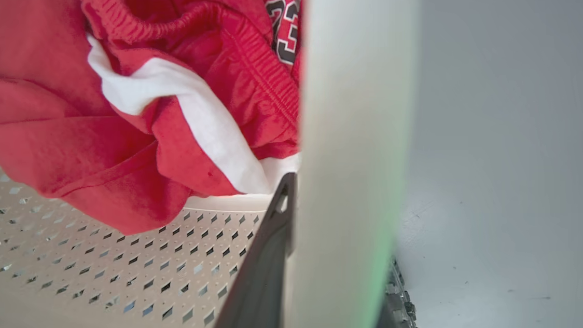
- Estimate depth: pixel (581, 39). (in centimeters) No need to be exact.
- Approx. 34 cm.
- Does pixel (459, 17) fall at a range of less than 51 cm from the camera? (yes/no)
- Yes.
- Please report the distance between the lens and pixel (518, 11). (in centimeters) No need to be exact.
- Approx. 35 cm.
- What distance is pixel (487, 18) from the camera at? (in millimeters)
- Approx. 360 mm.
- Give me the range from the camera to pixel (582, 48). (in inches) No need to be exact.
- Approx. 13 in.
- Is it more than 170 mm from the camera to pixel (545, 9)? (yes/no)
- Yes.
